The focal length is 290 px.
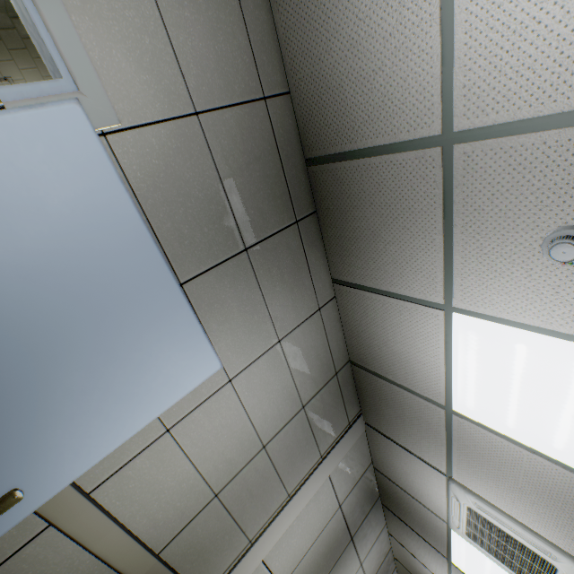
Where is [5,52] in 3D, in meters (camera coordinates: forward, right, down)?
(4.34, -4.26, -3.55)

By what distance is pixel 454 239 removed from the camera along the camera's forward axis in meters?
1.59

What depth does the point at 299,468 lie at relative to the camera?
285cm

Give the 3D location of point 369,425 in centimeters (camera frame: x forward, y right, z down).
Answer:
(345, 100, 166)

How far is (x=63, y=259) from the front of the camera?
1197mm

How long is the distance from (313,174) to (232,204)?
2.23 ft

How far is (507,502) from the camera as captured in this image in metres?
2.35

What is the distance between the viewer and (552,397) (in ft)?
5.37

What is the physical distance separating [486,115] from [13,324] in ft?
6.96

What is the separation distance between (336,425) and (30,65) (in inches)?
274

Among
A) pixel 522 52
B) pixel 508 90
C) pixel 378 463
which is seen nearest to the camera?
pixel 522 52

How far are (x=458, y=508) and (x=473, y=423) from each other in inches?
52.3

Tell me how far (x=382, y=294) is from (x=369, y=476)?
3138 millimetres

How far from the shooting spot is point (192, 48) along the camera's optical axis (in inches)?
58.3

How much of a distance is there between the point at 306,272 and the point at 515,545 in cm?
296

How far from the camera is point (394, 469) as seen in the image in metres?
3.54

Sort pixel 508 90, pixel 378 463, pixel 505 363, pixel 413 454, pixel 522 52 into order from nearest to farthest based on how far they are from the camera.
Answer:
pixel 522 52, pixel 508 90, pixel 505 363, pixel 413 454, pixel 378 463

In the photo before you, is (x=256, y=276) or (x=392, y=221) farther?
(x=256, y=276)

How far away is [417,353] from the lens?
88.3 inches

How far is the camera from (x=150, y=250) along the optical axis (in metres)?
1.40

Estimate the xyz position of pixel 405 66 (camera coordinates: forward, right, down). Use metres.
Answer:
(1.35, 0.56, -1.04)

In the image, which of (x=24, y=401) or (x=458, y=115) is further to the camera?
(x=458, y=115)

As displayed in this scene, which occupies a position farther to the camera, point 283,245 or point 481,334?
point 283,245
